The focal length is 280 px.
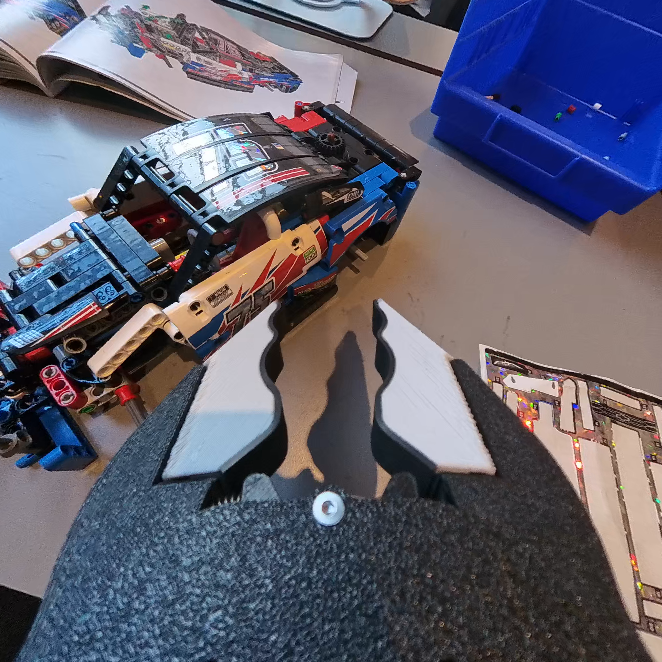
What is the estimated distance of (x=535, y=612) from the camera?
40 millimetres

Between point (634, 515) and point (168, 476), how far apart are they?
24.4 centimetres

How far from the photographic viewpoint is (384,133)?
0.982ft

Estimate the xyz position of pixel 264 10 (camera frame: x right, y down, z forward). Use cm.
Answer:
(-9.4, -45.0, 39.0)

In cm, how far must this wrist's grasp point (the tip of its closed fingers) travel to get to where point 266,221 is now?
5.5

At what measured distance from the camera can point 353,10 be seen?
42.4 centimetres

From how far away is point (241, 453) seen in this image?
65 millimetres

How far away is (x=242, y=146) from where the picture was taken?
5.91 inches

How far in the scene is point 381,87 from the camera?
34.3 cm

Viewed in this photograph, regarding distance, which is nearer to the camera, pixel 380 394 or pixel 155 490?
pixel 155 490

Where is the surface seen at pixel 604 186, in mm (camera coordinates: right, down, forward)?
(236, -125, 239)

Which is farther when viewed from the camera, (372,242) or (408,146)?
(408,146)

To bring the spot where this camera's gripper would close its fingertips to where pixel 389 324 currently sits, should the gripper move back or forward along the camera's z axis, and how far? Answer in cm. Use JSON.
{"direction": "back", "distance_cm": 3.8}

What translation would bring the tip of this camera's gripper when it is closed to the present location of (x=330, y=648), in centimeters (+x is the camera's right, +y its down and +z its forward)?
(0.0, 5.6, -11.6)

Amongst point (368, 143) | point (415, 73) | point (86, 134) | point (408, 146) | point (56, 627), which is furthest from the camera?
point (415, 73)

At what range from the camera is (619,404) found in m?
0.190

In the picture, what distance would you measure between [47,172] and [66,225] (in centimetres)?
12.7

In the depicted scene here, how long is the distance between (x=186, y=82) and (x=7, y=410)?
30.6cm

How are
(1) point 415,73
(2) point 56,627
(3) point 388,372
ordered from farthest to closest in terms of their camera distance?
(1) point 415,73
(3) point 388,372
(2) point 56,627

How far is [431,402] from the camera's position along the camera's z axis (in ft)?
0.259

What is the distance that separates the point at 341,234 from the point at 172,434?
0.138 meters

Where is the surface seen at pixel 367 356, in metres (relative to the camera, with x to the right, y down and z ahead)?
(0.024, 0.017, 0.183)

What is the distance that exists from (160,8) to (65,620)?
45.8cm

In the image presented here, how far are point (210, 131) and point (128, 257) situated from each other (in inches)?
3.22

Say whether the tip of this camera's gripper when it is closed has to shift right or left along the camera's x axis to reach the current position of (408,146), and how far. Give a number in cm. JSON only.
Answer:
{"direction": "right", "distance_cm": 8.3}

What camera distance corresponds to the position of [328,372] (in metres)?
0.175
